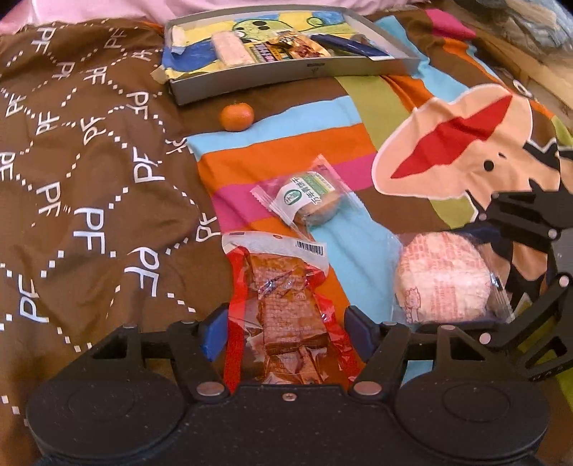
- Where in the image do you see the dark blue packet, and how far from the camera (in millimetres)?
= (351, 46), 278 mm
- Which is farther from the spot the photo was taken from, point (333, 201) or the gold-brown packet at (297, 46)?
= gold-brown packet at (297, 46)
